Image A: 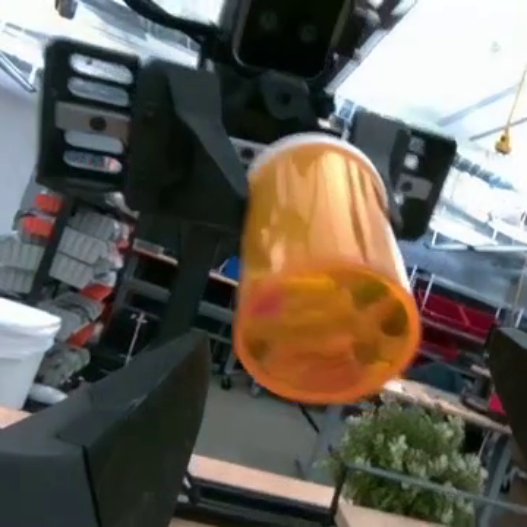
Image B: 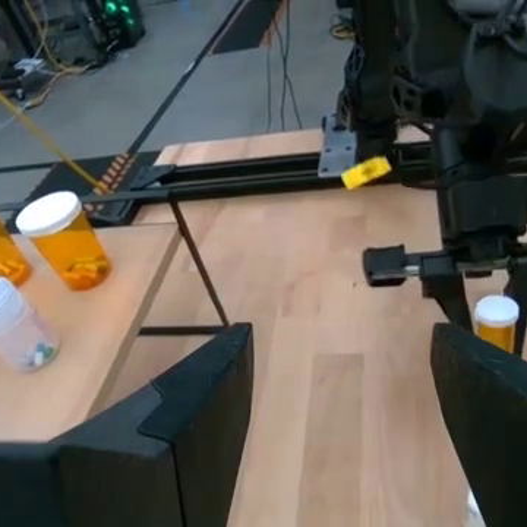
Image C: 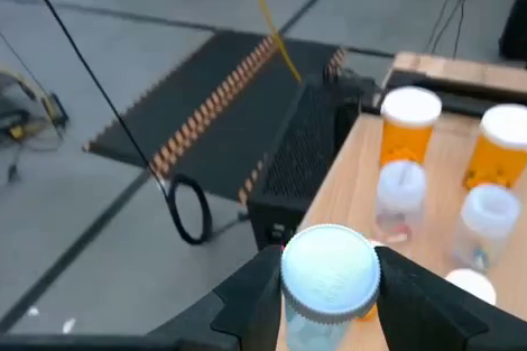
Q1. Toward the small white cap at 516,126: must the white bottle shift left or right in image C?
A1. Right

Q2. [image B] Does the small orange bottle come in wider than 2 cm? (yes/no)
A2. Yes

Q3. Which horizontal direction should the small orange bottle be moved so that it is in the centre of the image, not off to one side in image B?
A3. Right

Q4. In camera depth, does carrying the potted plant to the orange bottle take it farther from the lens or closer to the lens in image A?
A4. Closer

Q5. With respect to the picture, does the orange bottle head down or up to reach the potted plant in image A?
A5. Down

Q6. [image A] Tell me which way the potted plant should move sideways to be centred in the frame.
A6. Left

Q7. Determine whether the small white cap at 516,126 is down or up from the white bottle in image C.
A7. Up

